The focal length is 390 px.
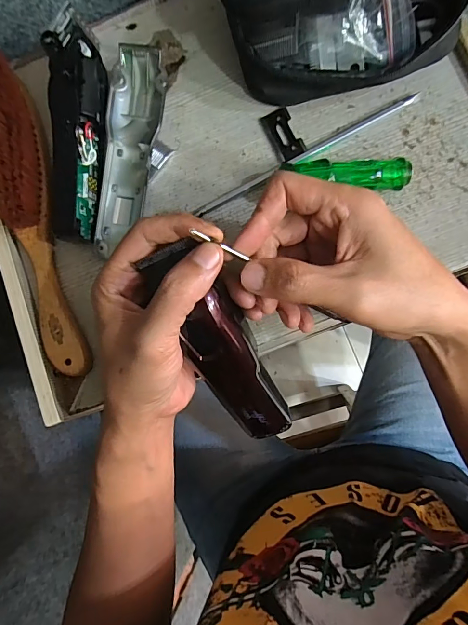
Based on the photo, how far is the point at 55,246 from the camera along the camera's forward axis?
0.315m

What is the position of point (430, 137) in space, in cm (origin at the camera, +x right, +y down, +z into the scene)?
(14.6, -13.0, 28.8)

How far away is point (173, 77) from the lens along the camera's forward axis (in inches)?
12.51

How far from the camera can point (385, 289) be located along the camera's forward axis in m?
0.210

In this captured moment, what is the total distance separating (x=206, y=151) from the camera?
31.0 centimetres

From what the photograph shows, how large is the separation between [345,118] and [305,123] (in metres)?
0.031

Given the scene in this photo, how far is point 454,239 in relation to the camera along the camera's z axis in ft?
0.913

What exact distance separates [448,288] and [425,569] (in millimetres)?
182

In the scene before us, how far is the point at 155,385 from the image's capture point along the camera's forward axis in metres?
0.227

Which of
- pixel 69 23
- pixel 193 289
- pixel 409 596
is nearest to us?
pixel 193 289

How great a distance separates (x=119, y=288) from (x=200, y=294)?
57 mm

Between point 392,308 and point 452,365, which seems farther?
point 452,365

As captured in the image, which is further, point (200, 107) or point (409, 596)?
point (200, 107)

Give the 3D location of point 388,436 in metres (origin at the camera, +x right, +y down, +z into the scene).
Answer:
(0.225, 0.180, 0.565)

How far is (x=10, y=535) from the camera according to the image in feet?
1.632

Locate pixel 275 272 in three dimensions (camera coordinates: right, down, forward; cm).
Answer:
(2.3, -2.2, 21.7)

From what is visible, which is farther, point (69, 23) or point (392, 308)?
point (69, 23)

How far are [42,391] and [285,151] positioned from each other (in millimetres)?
262

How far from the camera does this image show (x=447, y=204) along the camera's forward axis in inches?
11.05

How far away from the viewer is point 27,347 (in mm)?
301

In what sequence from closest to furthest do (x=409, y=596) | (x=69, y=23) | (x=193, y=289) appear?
(x=193, y=289), (x=409, y=596), (x=69, y=23)

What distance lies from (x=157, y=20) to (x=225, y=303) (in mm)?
259

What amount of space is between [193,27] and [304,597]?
0.439 metres
